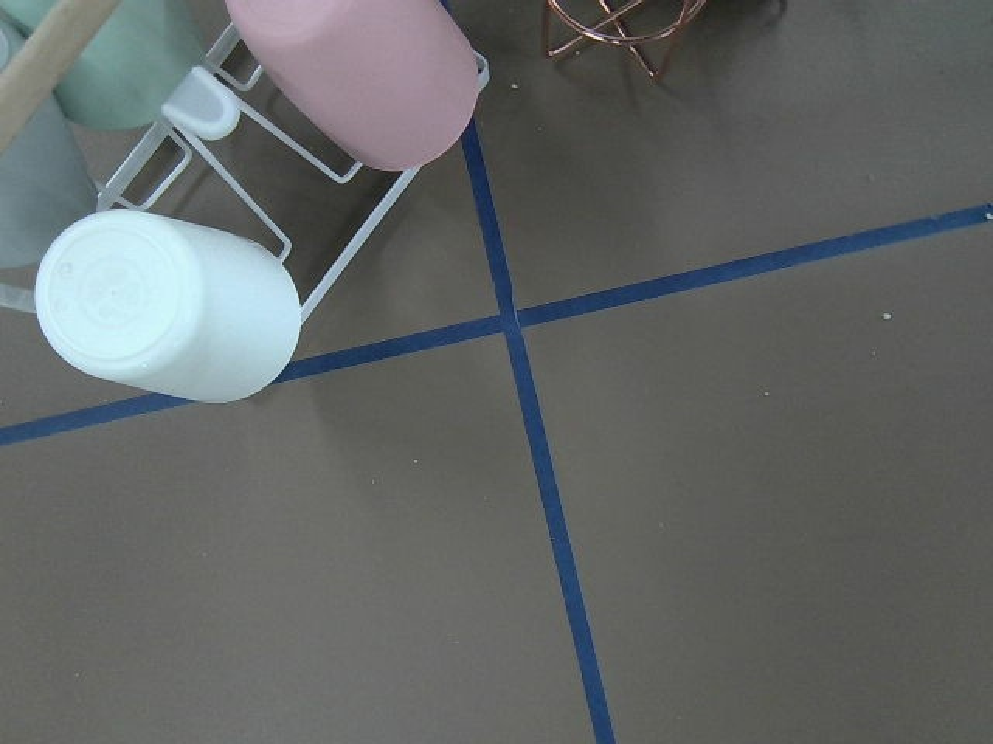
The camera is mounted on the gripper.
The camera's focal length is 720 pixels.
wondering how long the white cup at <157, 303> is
Approx. 3.9 inches.

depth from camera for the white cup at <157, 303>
Approx. 9.3 inches.

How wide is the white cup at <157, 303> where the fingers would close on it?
Approx. 2.4 inches.

